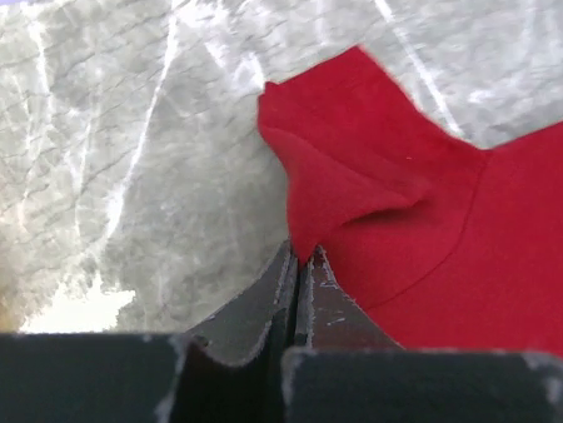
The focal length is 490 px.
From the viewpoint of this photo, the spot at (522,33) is 334 mm away.
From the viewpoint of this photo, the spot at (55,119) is 253 mm away.
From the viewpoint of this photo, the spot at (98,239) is 250 mm away.
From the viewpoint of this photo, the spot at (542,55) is 336 mm away.
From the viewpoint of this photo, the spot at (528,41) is 334 mm away.
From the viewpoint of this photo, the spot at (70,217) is 249 mm away.
